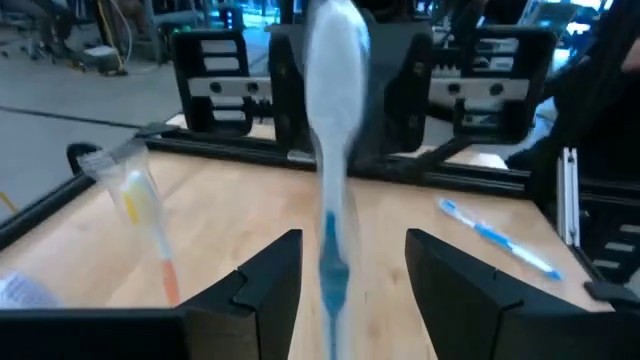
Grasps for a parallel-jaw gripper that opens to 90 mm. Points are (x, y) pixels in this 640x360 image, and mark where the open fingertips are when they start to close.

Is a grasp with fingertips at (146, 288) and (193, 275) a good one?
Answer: Yes

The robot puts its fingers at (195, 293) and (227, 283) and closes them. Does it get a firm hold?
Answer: No

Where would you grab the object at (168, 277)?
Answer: [[153, 286], [187, 277]]

